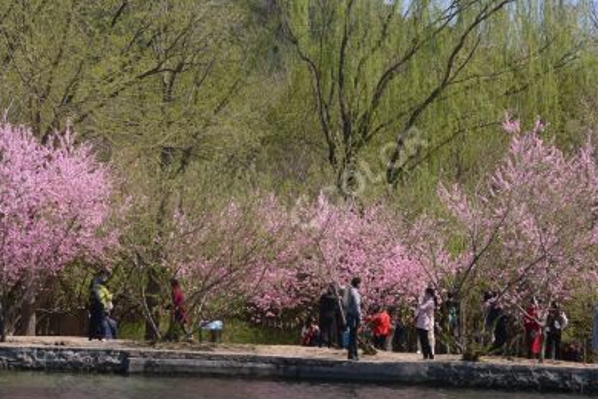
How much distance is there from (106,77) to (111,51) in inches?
32.8

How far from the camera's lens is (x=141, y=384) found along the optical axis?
29459 millimetres

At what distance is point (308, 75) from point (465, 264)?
54.2 ft

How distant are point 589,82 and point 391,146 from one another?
7350mm

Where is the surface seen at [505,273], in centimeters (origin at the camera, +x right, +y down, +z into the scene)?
(490, 177, 3626)

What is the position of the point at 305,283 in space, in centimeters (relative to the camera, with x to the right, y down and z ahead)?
(19, 234, 4237)

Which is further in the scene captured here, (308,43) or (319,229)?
(308,43)

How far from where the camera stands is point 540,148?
3687 cm

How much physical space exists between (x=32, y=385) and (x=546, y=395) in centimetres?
1034

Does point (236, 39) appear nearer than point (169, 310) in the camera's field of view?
No

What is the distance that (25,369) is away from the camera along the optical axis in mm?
32004

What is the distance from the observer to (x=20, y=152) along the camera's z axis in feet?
118

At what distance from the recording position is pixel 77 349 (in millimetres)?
32347

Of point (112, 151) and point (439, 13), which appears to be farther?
point (439, 13)

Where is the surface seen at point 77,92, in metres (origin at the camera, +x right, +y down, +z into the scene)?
(-5.89, -2.84, 39.87)

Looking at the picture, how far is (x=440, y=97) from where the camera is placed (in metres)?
48.8

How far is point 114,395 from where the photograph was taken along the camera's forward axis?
27.1m

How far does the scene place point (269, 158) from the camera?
52.4 meters

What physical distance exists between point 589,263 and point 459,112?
43.1ft

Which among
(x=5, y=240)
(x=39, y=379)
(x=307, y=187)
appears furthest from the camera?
(x=307, y=187)

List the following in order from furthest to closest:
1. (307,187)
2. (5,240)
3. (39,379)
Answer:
(307,187) → (5,240) → (39,379)

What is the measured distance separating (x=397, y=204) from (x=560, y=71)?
12121 millimetres

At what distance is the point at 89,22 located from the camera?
40.8m
